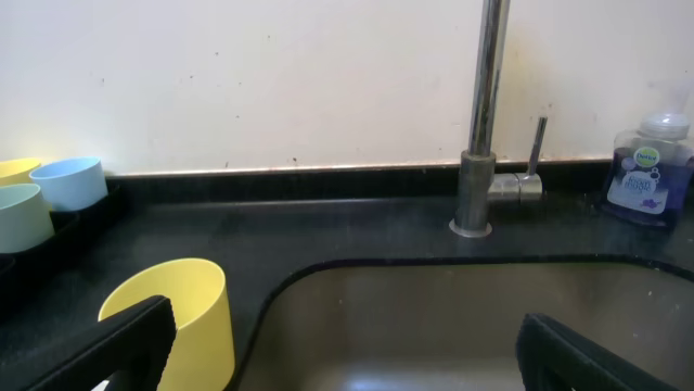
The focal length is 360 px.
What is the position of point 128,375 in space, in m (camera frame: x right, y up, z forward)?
(-0.049, -0.040, 0.080)

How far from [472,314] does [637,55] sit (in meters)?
0.370

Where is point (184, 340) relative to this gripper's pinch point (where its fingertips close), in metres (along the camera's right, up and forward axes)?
(-0.093, -0.047, 0.107)

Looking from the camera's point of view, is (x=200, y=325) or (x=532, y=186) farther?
(x=532, y=186)

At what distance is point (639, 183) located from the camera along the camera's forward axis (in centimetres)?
40.7

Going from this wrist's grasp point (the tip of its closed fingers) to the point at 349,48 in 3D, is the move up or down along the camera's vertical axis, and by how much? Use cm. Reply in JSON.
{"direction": "up", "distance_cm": 21.9}

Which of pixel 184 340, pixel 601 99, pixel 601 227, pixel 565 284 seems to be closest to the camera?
pixel 184 340

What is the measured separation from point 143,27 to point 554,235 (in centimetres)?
54.8

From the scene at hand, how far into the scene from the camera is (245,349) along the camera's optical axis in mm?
279

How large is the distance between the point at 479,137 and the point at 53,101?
556mm

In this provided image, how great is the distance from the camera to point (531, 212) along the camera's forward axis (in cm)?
44.8

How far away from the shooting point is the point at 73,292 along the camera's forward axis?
0.357 metres

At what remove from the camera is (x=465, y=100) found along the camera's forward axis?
456 millimetres

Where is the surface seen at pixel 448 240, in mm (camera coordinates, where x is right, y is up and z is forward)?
(116, -47, 399)

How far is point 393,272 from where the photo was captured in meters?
0.380

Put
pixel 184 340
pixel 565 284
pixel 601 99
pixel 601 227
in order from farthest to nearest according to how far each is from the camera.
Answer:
1. pixel 601 99
2. pixel 601 227
3. pixel 565 284
4. pixel 184 340

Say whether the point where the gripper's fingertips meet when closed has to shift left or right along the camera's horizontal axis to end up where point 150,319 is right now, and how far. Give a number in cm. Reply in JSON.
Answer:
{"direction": "left", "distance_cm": 4.8}

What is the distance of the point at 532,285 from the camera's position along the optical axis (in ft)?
1.241

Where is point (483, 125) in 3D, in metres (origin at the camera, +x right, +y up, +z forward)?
(0.142, 0.076, 0.366)

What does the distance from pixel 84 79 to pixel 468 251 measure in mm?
532

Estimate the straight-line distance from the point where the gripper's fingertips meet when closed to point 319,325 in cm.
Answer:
30.3

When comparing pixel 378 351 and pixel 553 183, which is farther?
pixel 553 183

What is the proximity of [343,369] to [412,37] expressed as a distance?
1.297 feet

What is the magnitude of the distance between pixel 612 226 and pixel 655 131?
11.3cm

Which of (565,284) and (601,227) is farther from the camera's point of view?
(601,227)

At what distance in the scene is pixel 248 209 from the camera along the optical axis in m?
0.497

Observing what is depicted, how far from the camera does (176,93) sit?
1.536 ft
